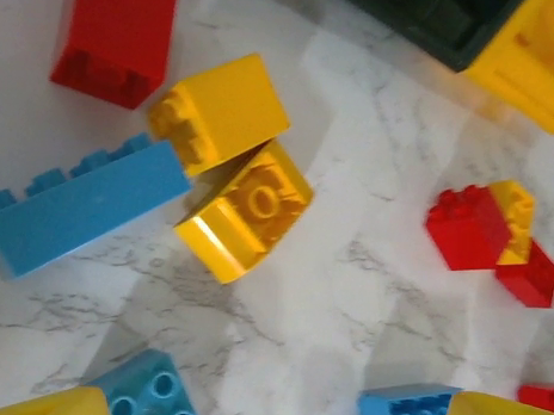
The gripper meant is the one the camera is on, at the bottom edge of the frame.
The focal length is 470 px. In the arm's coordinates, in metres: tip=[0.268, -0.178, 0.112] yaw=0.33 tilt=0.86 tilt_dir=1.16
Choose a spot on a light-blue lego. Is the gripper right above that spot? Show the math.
Light-blue lego: at (146, 412)
Going straight down, the gripper lands at: (131, 367)
Gap right in the picture ≈ 0.004 m
Gap up in the picture ≈ -0.015 m
Picture right, in the arm's axes = (cos(yaw), sin(yaw)) = (cos(0.33), sin(0.33)) = (0.946, 0.324)
Picture up, in the arm's axes = (-sin(yaw), cos(yaw)) = (-0.324, 0.946)
Move = gap right × picture right + gap up × picture up = 0.004 × (0.946, 0.324) + (-0.015) × (-0.324, 0.946) = (0.009, -0.013) m
Goal = tip + move = (0.268, -0.178) + (0.009, -0.013) = (0.277, -0.191) m
Length of the move = √(0.009² + (-0.013)²) = 0.016 m
Lined up (within 0.02 m)? 0.016 < 0.02, so yes
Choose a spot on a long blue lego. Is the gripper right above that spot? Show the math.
Long blue lego: at (78, 204)
Going straight down, the gripper lands at: (131, 367)
Gap right in the picture ≈ -0.023 m
Gap up in the picture ≈ 0.052 m
Picture right, in the arm's axes = (cos(yaw), sin(yaw)) = (cos(0.33), sin(0.33)) = (0.946, 0.324)
Picture up, in the arm's axes = (-sin(yaw), cos(yaw)) = (-0.324, 0.946)
Move = gap right × picture right + gap up × picture up = -0.023 × (0.946, 0.324) + 0.052 × (-0.324, 0.946) = (-0.039, 0.042) m
Goal = tip + move = (0.268, -0.178) + (-0.039, 0.042) = (0.229, -0.136) m
Length of the move = √((-0.039)² + 0.042²) = 0.057 m
Lined up (within 0.02 m)? 0.057 ≥ 0.02, so no
